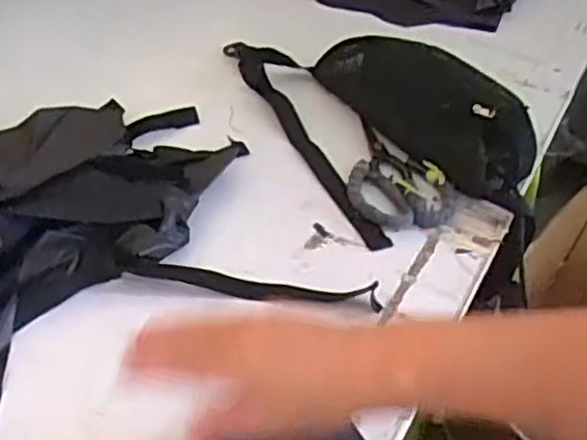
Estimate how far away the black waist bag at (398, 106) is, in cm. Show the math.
Edges: (224, 48), (526, 210)
Physical span ≈ 38.0 cm
Span in the image = √((526 - 224)² + (210 - 48)²) = 343 px
Focal length ≈ 710 px
Depth = focal length × physical span / span in the image = 710 × 38.0 / 343 = 78.7 cm
